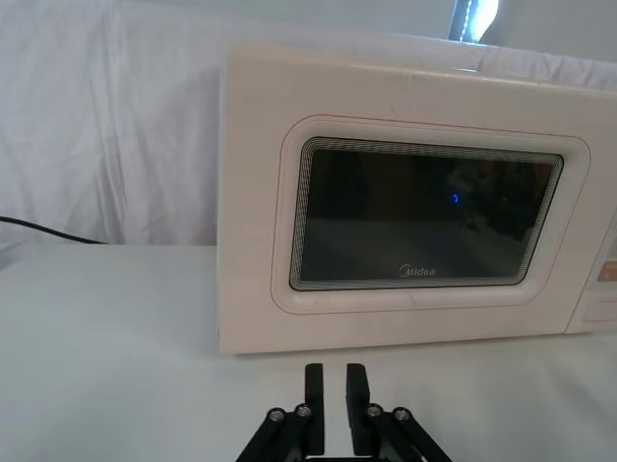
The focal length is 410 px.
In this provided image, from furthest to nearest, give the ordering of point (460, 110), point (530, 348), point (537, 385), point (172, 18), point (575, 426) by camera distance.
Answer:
point (172, 18), point (530, 348), point (537, 385), point (575, 426), point (460, 110)

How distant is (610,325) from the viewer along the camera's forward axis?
0.420m

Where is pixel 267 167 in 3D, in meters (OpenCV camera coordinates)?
(-0.028, -0.043, 0.274)

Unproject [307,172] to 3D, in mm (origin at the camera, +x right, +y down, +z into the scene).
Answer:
(-1, -42, 286)

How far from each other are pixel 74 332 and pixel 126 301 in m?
0.062

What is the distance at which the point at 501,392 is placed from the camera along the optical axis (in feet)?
1.120

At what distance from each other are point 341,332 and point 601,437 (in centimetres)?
21.6

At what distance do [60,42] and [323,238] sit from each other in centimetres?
44.1

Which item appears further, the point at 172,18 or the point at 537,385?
the point at 172,18

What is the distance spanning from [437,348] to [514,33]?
750 mm

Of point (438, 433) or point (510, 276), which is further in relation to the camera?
point (510, 276)

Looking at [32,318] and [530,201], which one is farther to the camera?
[32,318]

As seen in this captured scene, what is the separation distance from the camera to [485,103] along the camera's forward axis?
28.8cm

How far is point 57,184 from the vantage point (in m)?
0.561

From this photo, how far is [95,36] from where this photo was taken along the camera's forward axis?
505 mm

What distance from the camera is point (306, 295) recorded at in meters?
0.328

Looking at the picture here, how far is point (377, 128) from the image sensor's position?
27.9 cm

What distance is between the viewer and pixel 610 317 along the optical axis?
1.362 ft

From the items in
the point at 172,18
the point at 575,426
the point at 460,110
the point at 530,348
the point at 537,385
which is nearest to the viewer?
the point at 460,110

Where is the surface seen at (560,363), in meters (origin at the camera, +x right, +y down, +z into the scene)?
(0.245, 0.129, 0.385)

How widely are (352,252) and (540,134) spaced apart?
17.2 cm

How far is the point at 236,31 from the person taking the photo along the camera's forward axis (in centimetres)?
53.4

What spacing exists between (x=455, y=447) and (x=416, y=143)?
0.222 metres
